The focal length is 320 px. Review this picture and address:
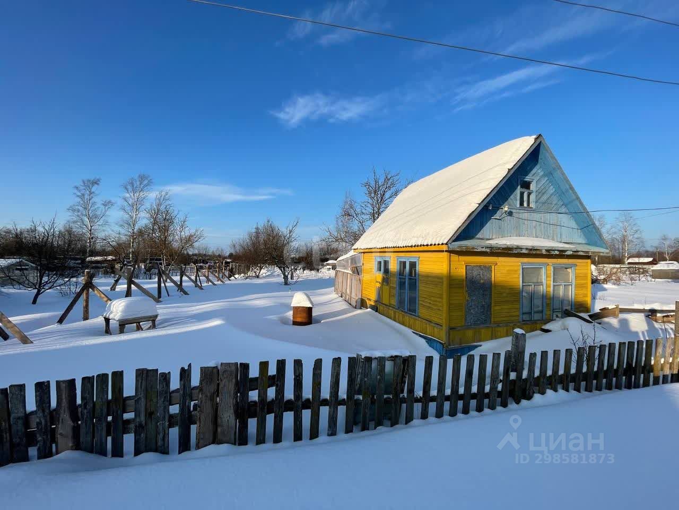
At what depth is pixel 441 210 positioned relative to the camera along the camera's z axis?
1070 centimetres

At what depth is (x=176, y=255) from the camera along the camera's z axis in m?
29.8

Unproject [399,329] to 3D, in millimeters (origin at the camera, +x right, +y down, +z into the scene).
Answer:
(2035, 2541, 10961)

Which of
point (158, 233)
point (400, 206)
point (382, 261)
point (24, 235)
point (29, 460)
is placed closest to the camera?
point (29, 460)

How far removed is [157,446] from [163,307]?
42.6 feet

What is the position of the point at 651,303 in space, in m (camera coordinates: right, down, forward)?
(16.54, 2.58, 17.06)

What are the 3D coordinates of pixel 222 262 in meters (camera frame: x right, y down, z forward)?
(-13.26, 0.87, 36.44)

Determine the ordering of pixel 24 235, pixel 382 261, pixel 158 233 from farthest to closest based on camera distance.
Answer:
pixel 158 233 > pixel 24 235 > pixel 382 261

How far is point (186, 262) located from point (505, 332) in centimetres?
3627

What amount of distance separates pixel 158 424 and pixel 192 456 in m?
0.46

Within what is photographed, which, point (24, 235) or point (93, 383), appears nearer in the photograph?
point (93, 383)

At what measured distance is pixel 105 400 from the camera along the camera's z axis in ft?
9.99

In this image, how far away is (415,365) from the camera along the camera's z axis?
152 inches

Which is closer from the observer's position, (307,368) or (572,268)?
(307,368)

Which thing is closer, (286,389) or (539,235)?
(286,389)

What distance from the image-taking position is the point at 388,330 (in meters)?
10.9

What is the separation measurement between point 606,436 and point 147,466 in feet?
15.4

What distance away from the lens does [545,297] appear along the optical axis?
34.6 feet

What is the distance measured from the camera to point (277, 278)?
3719cm

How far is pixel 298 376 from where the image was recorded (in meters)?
3.49

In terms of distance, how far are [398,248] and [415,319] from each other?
8.61ft

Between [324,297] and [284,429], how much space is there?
621 inches

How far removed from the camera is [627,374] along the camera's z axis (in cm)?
541
